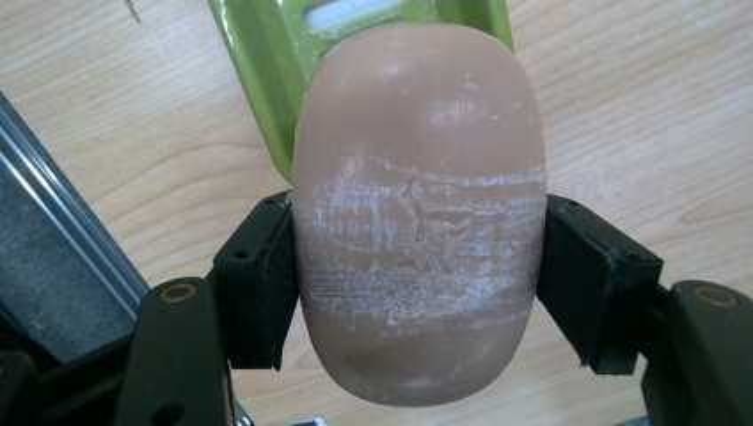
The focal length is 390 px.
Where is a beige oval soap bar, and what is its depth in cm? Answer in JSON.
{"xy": [420, 173], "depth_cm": 6.7}
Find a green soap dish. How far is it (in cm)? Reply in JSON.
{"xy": [281, 32], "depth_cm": 14.8}
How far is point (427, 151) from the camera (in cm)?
6.6
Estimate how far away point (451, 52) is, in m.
0.068
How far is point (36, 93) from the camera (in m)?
0.166
